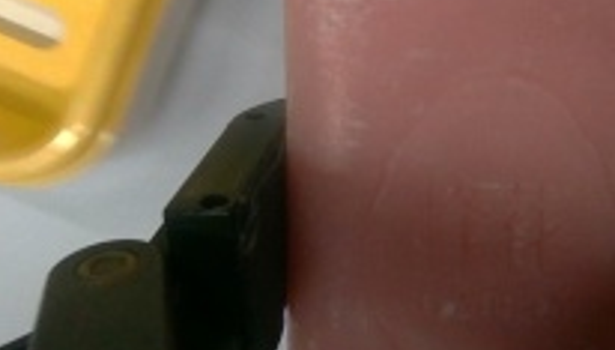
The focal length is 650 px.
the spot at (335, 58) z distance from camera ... 6.7 cm
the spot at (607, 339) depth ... 6.8 cm
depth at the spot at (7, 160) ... 14.4 cm
